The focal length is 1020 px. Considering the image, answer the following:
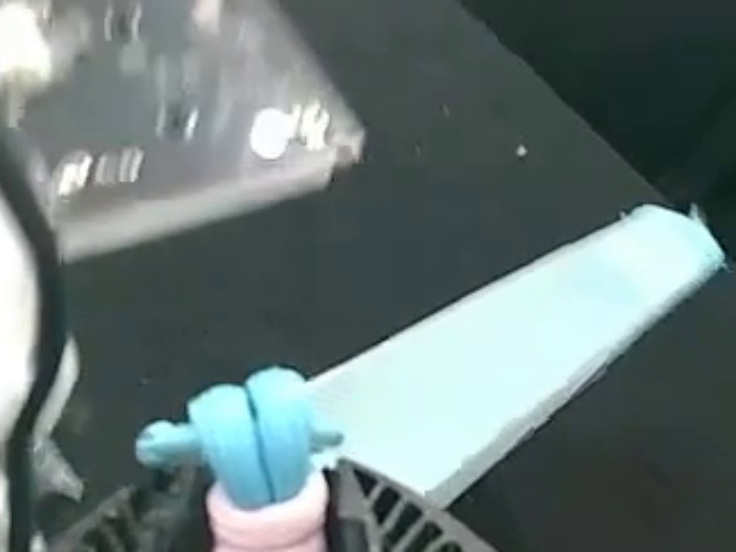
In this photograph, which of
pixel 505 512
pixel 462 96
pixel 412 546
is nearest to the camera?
pixel 412 546

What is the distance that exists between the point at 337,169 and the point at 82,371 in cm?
14.6

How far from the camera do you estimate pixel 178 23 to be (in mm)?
452

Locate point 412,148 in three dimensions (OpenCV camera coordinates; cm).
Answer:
(1.9, -5.5, 45.1)

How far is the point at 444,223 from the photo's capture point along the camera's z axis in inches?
16.82

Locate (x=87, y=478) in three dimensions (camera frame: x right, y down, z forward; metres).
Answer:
(-0.085, 0.061, 0.307)

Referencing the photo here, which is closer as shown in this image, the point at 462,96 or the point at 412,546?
the point at 412,546

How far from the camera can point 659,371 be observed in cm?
41.2

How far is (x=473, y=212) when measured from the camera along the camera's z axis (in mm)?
438

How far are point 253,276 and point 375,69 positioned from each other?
0.145 metres

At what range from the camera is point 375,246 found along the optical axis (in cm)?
40.7

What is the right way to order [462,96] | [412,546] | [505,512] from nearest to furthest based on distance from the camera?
1. [412,546]
2. [505,512]
3. [462,96]

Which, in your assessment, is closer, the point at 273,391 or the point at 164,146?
the point at 273,391

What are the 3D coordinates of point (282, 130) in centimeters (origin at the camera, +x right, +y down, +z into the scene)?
(-3.5, -6.0, 42.9)

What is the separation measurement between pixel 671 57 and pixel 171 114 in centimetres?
38.4

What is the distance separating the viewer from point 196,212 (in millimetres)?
387

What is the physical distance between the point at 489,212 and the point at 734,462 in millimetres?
142

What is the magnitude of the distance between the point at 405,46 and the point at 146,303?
0.205 metres

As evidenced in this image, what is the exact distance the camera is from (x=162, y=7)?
1.489ft

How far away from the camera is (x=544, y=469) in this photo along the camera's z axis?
1.191 feet

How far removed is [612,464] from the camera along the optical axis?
373 mm

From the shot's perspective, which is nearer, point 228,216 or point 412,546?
point 412,546

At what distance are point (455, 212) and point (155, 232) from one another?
5.08 inches
